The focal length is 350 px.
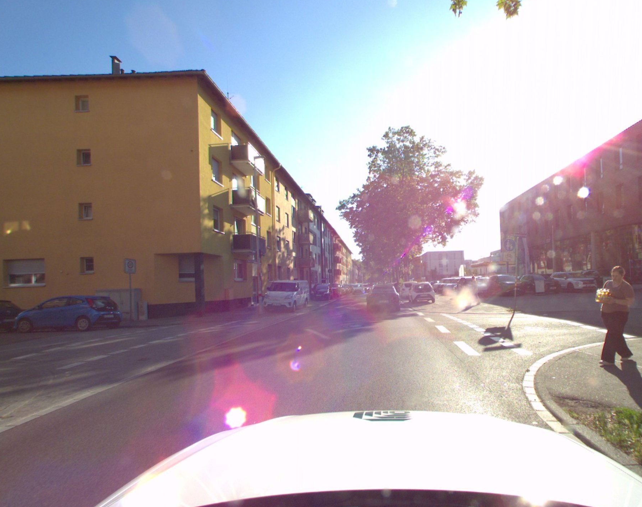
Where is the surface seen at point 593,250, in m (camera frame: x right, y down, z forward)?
(25.92, -0.33, 29.42)

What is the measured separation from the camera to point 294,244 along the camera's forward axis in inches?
1589

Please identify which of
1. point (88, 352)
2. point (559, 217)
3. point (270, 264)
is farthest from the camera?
point (559, 217)

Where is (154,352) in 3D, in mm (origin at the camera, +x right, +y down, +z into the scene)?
(-4039, 2463, 9276)

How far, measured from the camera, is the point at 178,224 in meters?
19.7

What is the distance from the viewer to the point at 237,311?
21.8 metres

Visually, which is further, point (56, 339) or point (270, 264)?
point (270, 264)

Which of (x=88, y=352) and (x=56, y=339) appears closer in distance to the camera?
(x=88, y=352)

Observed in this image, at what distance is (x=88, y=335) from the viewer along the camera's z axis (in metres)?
13.6

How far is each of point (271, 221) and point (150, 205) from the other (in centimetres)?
1269

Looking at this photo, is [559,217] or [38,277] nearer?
[38,277]

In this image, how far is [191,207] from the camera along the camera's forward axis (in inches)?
771

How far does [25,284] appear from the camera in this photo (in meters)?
21.2

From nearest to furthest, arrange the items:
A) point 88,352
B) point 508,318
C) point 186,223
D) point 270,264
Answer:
1. point 88,352
2. point 508,318
3. point 186,223
4. point 270,264

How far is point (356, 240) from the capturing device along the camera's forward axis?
156 ft

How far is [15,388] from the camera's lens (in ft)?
21.7

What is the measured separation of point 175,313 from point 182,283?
5.32ft

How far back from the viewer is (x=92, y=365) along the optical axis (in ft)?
26.9

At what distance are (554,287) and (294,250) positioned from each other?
85.6ft

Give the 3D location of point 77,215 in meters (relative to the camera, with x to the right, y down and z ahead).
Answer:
(-12.44, -1.83, 20.74)

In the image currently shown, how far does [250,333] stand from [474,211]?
2790cm

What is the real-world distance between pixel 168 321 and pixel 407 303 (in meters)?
14.4

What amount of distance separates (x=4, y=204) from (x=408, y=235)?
1083 inches
